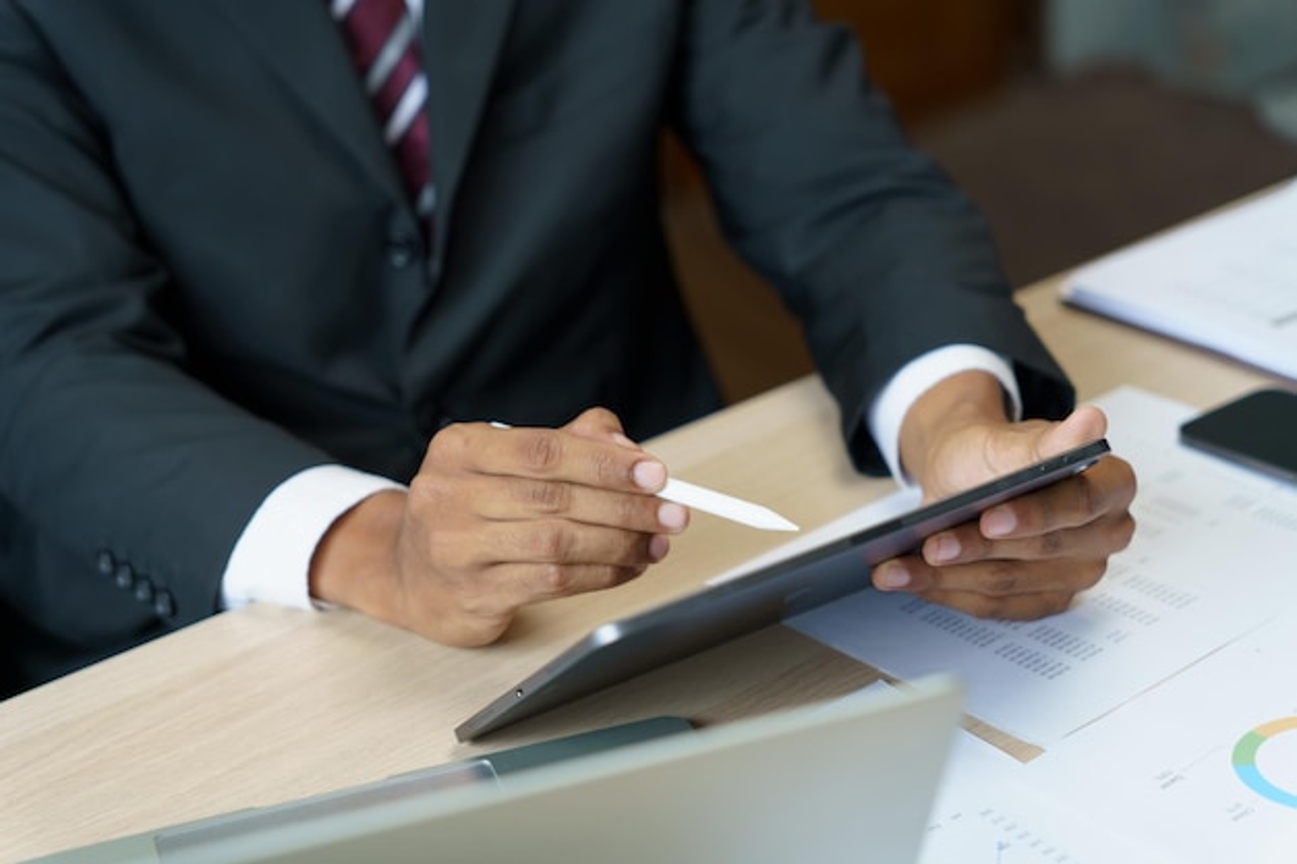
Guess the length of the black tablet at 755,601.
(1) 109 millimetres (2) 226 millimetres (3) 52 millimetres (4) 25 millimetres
2
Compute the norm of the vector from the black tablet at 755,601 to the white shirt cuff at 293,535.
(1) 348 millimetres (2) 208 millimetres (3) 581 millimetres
2
